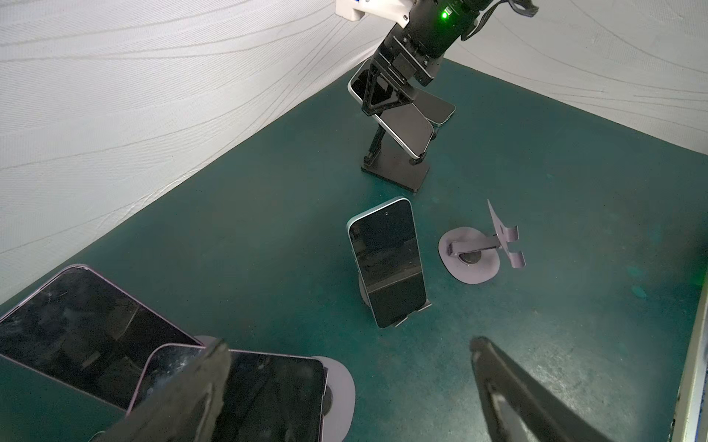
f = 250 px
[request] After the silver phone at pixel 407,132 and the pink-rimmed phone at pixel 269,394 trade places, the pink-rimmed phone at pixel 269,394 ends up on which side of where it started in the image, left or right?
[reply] right
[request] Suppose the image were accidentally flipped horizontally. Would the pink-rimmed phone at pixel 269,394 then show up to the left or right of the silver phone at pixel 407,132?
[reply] right
